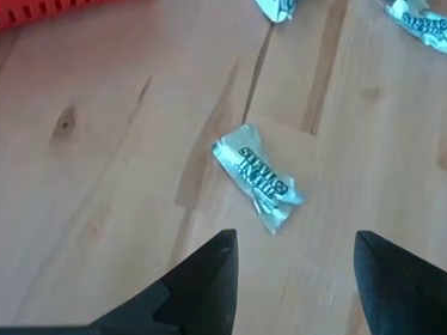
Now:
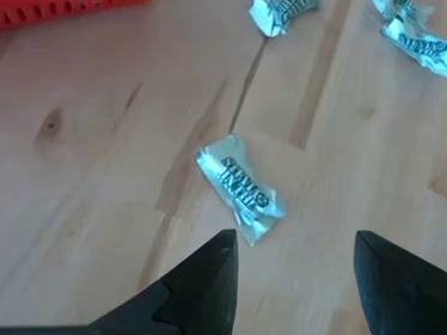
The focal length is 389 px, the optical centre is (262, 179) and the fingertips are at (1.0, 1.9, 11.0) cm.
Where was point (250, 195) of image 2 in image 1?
[269, 184]
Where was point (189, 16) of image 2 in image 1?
[195, 4]
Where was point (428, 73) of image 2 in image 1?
[432, 51]
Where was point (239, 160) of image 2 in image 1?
[256, 150]
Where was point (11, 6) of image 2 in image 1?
[17, 4]
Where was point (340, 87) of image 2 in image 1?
[347, 71]
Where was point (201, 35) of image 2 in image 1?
[208, 23]
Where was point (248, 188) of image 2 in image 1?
[266, 177]
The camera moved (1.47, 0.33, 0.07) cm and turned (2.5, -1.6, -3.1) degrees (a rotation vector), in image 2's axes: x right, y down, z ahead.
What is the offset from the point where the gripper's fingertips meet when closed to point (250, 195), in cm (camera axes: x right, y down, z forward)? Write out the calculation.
Match in image 1: (269, 184)
Lens distortion: small
Without the rotation = (269, 184) rotated by (-2.5, 1.6, 3.1) degrees = (279, 202)
Parallax in x = 279 − 250 = 29 px
Pixels from centre = 279 − 262 = 17 px
Depth = (focal length × move right − pixels from centre × move ahead) / parallax = (389 × 1.47 − 17 × 0.07) / 29 = (571.83 − 1.19) / 29 = 570.64 / 29 = 19.7 cm
Right of the camera = (x − centre x) × depth / focal length = (250 − 262) × 19.7 / 389 = -0.6 cm
Down from the camera = (y − centre y) × depth / focal length = (195 − 179) × 19.7 / 389 = 0.8 cm
From the fingertips = (right, down, depth) − fingertips = (-0.6, 0.8, 19.7) − (1.0, 1.9, 11.0) = (-1.6, -1.1, 8.7) cm
If I closed now, would that point be between the fingertips? no
